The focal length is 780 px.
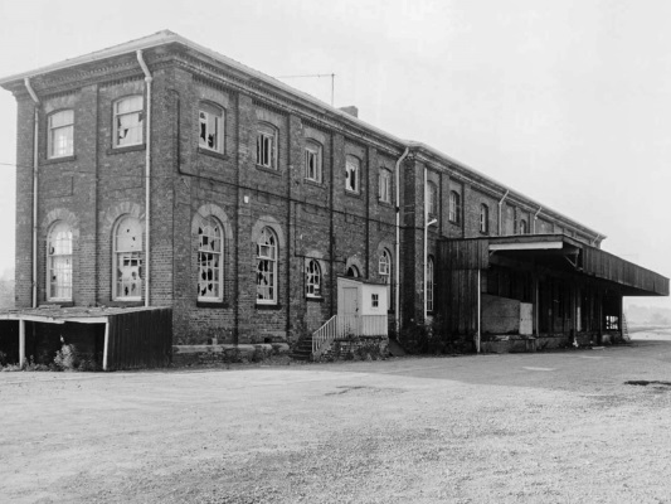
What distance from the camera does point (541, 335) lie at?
3640 cm

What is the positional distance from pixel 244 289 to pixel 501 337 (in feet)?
46.8

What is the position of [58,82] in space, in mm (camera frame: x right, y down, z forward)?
(-7817, -4780, 22048)

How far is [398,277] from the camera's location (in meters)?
30.7

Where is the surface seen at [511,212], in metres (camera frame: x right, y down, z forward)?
(9.68, -2.18, 42.56)

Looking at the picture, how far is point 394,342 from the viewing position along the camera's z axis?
28566 millimetres

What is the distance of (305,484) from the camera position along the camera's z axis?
6.70m

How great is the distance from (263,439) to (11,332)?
13109 mm

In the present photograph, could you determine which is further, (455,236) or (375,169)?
(455,236)

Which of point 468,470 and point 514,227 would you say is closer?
point 468,470

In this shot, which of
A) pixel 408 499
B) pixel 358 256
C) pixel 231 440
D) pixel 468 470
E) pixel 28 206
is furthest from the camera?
pixel 358 256

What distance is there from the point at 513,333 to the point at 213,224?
55.0ft

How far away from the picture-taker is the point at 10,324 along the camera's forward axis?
64.8 ft

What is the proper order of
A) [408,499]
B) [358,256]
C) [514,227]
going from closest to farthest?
[408,499] < [358,256] < [514,227]

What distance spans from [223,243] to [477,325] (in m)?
13.7

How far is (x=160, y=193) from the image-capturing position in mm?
19939

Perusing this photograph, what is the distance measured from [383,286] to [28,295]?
442 inches

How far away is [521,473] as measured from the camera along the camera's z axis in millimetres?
7219

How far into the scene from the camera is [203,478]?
6.86 m

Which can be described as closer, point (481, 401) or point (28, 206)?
point (481, 401)

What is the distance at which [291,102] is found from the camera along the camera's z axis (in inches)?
950

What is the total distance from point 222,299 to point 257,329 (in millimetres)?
1661

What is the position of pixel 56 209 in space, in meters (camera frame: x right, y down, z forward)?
(-7.84, -1.18, 21.91)
